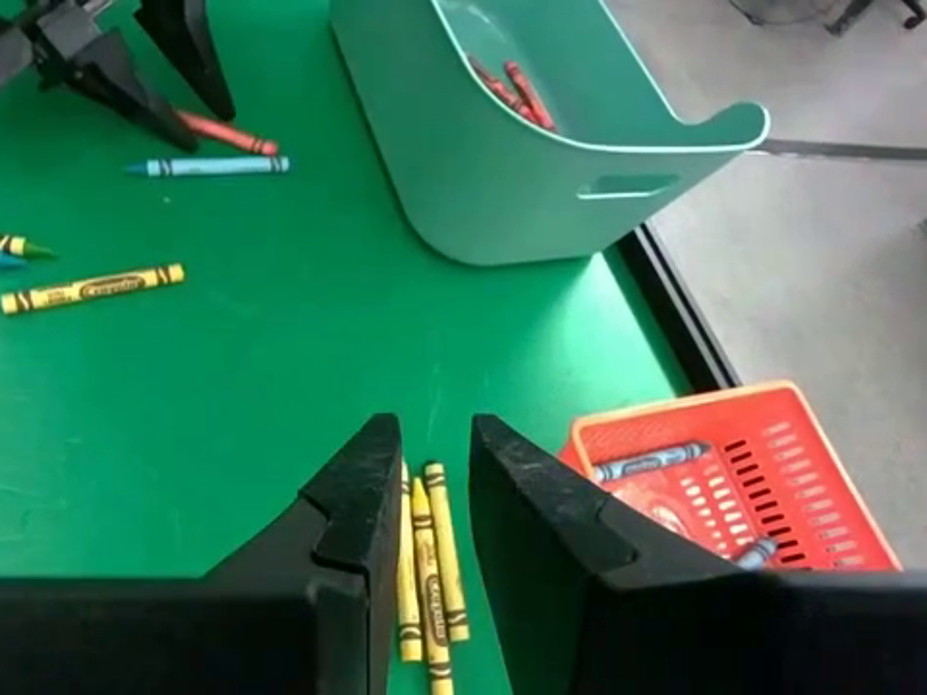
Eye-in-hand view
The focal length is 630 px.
**Question:** Which one's closer to my fingers, the thin orange-red crayon at (520,83) or the yellow crayon at (95,288)?
**Answer:** The yellow crayon.

**Question:** left or right for the orange basket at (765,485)
**Answer:** Right.

**Question:** What's the camera's distance to the orange basket, in cm?
**Answer:** 33.9 cm.

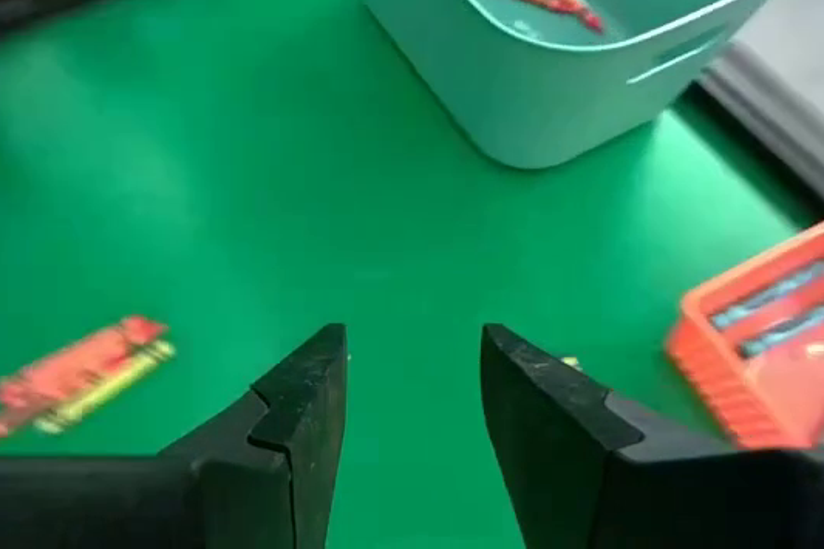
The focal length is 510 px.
**Question:** Which one's closer to my fingers, the teal bin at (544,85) or the orange basket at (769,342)?
**Answer:** The teal bin.

**Question:** left or right for the yellow crayon at (156,353)
**Answer:** Left.

**Question:** What's the camera's distance to the yellow crayon at (156,353), in cm?
**Answer:** 28.9 cm.

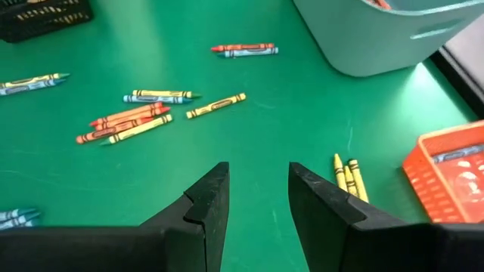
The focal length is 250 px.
**Question:** Which one's closer to my fingers, the blue-green crayon at (13,214) or the yellow crayon at (165,119)?
**Answer:** The yellow crayon.

**Question:** left or right for the blue crayon at (271,51)
**Answer:** Right.

**Question:** What's the camera's distance to the blue-grey crayon at (130,98), in cm?
**Answer:** 32.1 cm.

